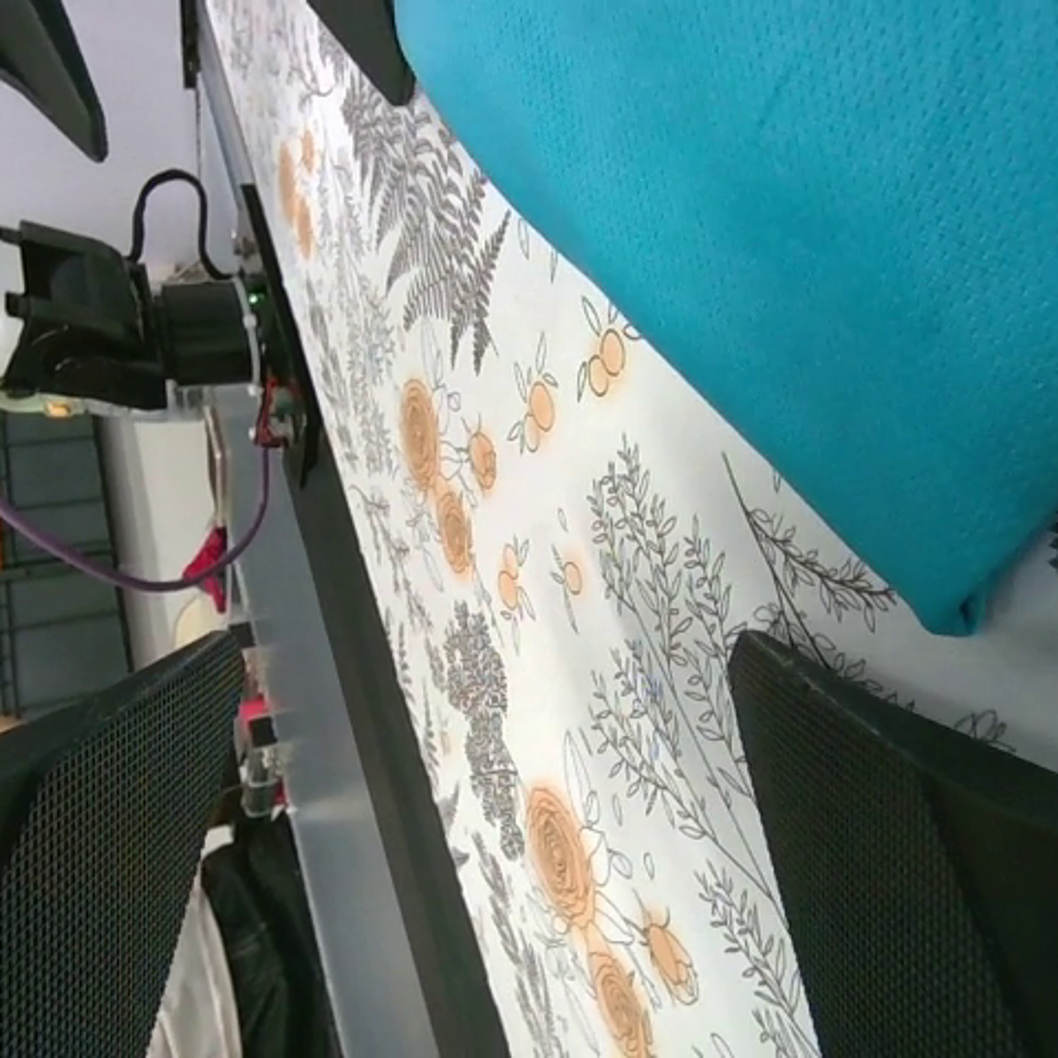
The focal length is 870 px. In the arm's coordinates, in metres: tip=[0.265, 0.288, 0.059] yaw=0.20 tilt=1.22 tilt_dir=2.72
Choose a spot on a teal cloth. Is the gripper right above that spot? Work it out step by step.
Teal cloth: at (895, 225)
Spot straight below the gripper: (701, 611)
Error right in the image ≈ 0.053 m
Error up in the image ≈ 0.068 m
Image right, in the arm's axes = (cos(yaw), sin(yaw)) = (cos(0.20), sin(0.20)) = (0.980, 0.199)
Image up, in the arm's axes = (-sin(yaw), cos(yaw)) = (-0.199, 0.980)
Move = error right × image right + error up × image up = 0.053 × (0.980, 0.199) + 0.068 × (-0.199, 0.980) = (0.038, 0.077) m
Target = tip + move = (0.265, 0.288) + (0.038, 0.077) = (0.303, 0.365) m
Distance to move = √(0.038² + 0.077²) = 0.086 m
Lined up (within 0.02 m)? 0.086 ≥ 0.02, so no
